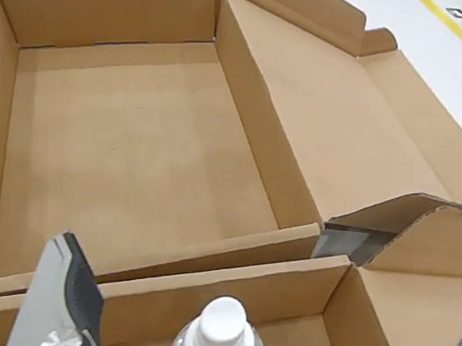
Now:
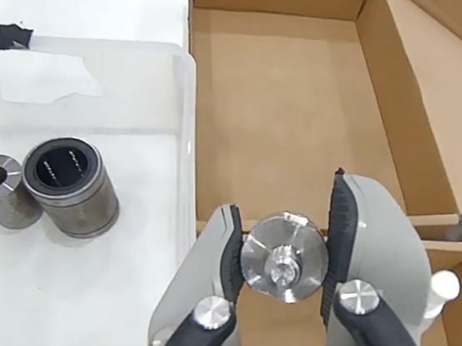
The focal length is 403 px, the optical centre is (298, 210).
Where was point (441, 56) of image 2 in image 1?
[306, 60]
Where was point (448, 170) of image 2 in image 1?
[306, 171]
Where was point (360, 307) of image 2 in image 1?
moved
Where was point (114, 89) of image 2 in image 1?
out of view
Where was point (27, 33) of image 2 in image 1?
out of view
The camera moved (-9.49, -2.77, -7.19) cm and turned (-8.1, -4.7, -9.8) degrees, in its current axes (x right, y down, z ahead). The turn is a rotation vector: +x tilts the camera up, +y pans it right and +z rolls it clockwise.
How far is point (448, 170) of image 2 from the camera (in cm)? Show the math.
Same point in image 1: (306, 171)
Lens distortion: small
Without the rotation = (306, 171) rotated by (8.1, 4.7, 9.8) degrees = (351, 117)
Disparity in x = 351 - 448 = -97 px
Pixels from centre = 351 - 298 = 53 px
Depth = (focal length × move right - pixels from centre × move ahead) / disparity = (403 × (-9.49) - 53 × (-7.19)) / (-97) = (-3824.47 - (-381.07)) / (-97) = -3443.4 / (-97) = 35.5 cm
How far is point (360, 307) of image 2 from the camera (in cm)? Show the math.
Same point in image 1: it moved, so can't triangulate
Depth by eye ≈ 8.7 cm
